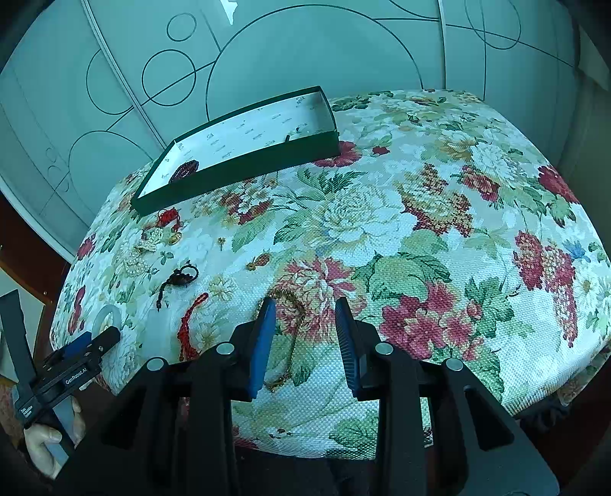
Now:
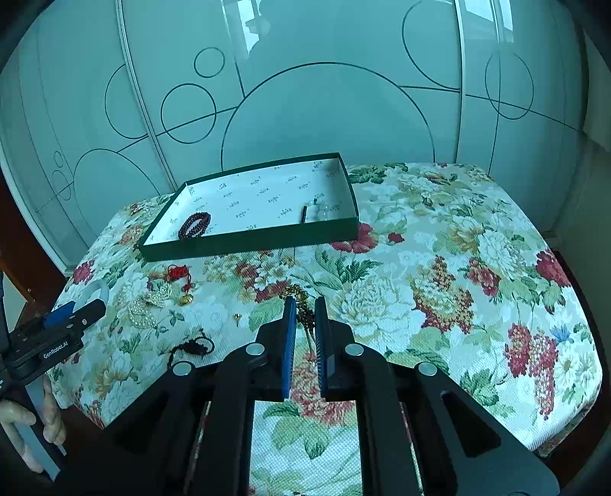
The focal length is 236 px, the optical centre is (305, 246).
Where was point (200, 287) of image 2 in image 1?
[188, 224]
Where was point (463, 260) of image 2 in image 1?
[456, 167]
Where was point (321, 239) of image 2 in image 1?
[303, 160]
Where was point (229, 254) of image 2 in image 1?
[215, 189]
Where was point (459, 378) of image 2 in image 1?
[463, 285]
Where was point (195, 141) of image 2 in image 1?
[179, 102]
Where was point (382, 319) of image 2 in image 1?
[369, 223]
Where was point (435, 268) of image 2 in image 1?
[424, 174]
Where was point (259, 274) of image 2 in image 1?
[242, 199]
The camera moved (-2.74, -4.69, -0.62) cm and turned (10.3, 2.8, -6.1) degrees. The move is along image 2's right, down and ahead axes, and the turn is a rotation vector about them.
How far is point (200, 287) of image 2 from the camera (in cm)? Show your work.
Match in image 1: (188, 224)
Lens distortion: too large to triangulate
Depth ≈ 27.1 cm
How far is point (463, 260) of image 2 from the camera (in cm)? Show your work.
Match in image 1: (456, 167)
Lens distortion: too large to triangulate
Depth ≈ 23.6 cm
